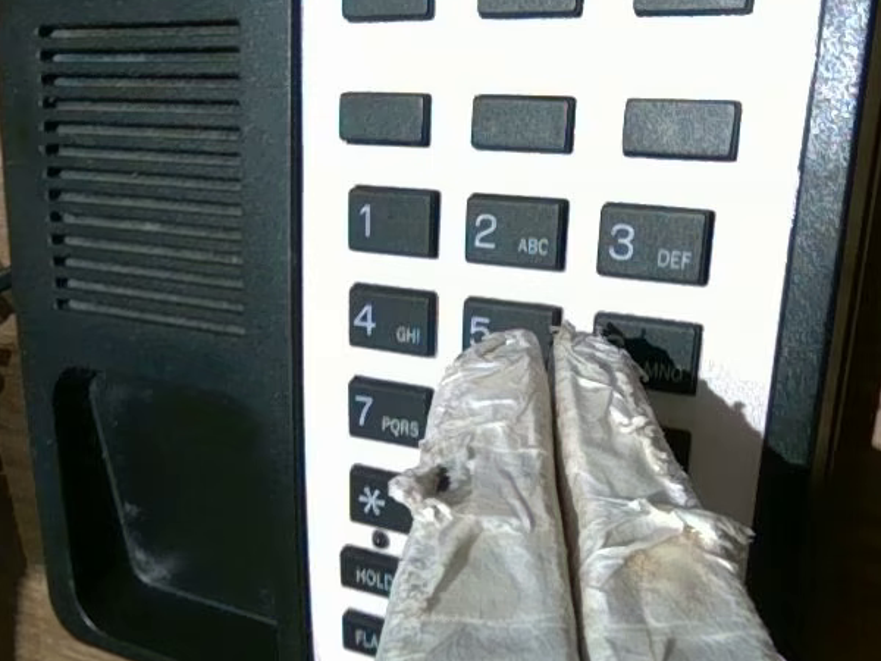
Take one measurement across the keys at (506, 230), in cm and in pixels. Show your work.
Physical span ≈ 1.5 cm
Opposite edges: (465, 227), (565, 235)
Apparent span = √((565 - 465)² + (235 - 227)²) = 100 px
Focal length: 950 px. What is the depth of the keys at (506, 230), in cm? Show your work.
Distance = focal length · physical span / apparent span = 950 · 1.5 / 100 = 14.2 cm
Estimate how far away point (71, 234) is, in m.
0.173
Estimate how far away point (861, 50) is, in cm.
11.2
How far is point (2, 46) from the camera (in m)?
0.168
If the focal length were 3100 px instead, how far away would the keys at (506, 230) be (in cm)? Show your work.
Distance = focal length · physical span / apparent span = 3100 · 1.5 / 100 = 46.5 cm
